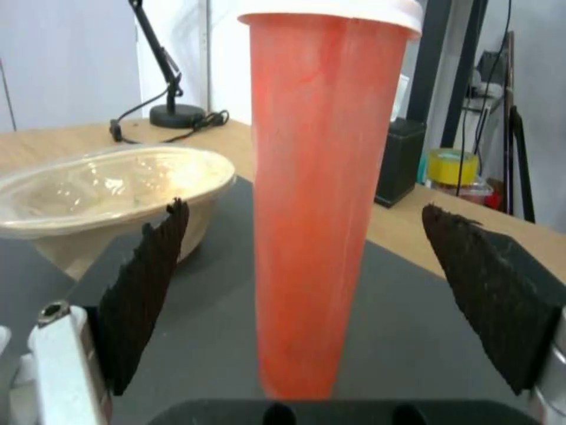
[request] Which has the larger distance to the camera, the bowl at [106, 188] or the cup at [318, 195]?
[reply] bowl
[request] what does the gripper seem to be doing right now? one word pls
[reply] Grasping
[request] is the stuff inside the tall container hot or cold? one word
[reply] Unknown
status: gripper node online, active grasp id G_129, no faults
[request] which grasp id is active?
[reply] The active grasp id is G_129.
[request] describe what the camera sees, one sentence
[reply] Two dark, rough-edged gripper fingers are on either side of a tall red-orange container with a white rim, with a cream bowl to the left on a dark surface and a lamp-like stand behind.
